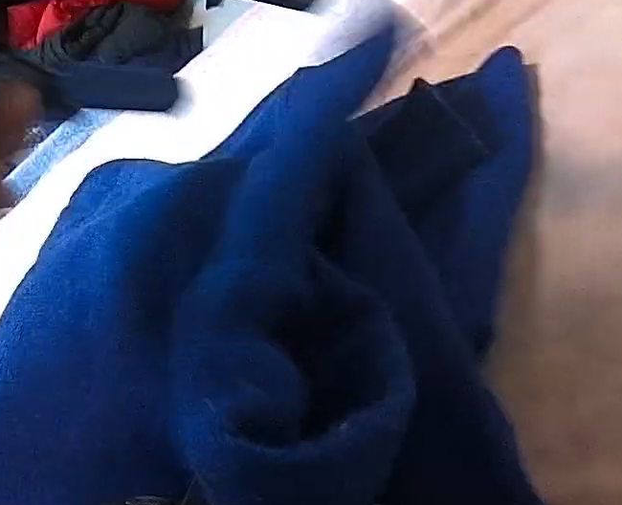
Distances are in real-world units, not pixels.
[request] Tell me the distance between the spot at pixel (x=412, y=173) and the spot at pixel (x=320, y=36).
[reply] 30 cm.
[request] Tell me the distance between the spot at pixel (x=276, y=504) and the spot at pixel (x=510, y=397).
[reply] 8 cm.
[request] Tell me the distance between the spot at pixel (x=525, y=52) and the spot at pixel (x=436, y=122).
[reply] 7 cm.
[request] Which is nearer to the camera, would you say: the spot at pixel (x=436, y=122) or the spot at pixel (x=525, y=52)?
[reply] The spot at pixel (x=436, y=122).
